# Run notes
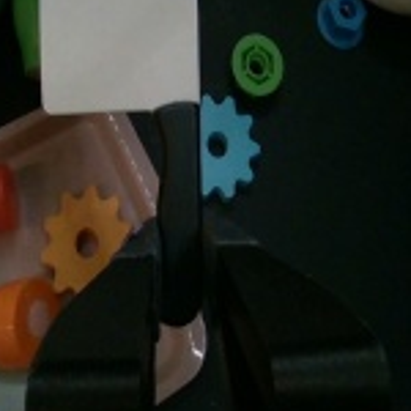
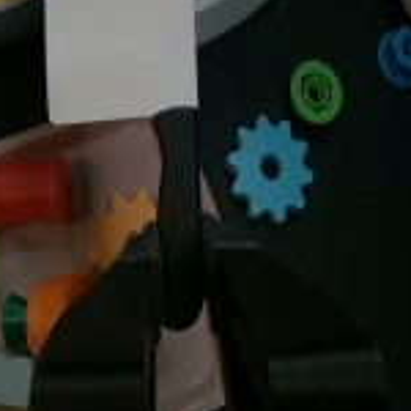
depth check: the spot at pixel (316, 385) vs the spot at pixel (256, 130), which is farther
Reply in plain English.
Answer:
Measured from the camera, the farther of the spot at pixel (316, 385) and the spot at pixel (256, 130) is the spot at pixel (256, 130).
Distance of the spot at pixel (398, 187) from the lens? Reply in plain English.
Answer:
The camera depth at the spot at pixel (398, 187) is 30.8 cm.
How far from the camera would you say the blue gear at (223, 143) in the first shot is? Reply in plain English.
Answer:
From where the picture was taken, the blue gear at (223, 143) in the first shot is about 29.5 cm away.
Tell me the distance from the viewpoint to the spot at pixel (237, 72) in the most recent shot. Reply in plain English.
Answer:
As far as I can tell, the spot at pixel (237, 72) in the most recent shot is 31.3 cm from the camera.
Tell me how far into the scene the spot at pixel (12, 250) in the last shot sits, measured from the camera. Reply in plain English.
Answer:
The camera depth at the spot at pixel (12, 250) in the last shot is 25.6 cm.
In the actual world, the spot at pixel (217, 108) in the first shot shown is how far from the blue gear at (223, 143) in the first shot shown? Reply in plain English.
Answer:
As the crow flies, the spot at pixel (217, 108) in the first shot shown to the blue gear at (223, 143) in the first shot shown is 1.8 cm.
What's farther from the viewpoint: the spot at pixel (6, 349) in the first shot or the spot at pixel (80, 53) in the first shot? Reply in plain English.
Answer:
Depth comparison of the spot at pixel (6, 349) in the first shot and the spot at pixel (80, 53) in the first shot: the farther is the spot at pixel (6, 349) in the first shot.
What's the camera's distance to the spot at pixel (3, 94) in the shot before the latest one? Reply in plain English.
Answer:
Relative to the camera, the spot at pixel (3, 94) in the shot before the latest one sits at a depth of 28.4 cm.
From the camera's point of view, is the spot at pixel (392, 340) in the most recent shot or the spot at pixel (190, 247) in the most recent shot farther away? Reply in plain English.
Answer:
Measured from the camera, the farther of the spot at pixel (190, 247) in the most recent shot and the spot at pixel (392, 340) in the most recent shot is the spot at pixel (392, 340) in the most recent shot.
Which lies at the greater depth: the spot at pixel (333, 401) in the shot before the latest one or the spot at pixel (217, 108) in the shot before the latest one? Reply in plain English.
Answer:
Between the spot at pixel (217, 108) in the shot before the latest one and the spot at pixel (333, 401) in the shot before the latest one, the one that lies farther from the camera is the spot at pixel (217, 108) in the shot before the latest one.
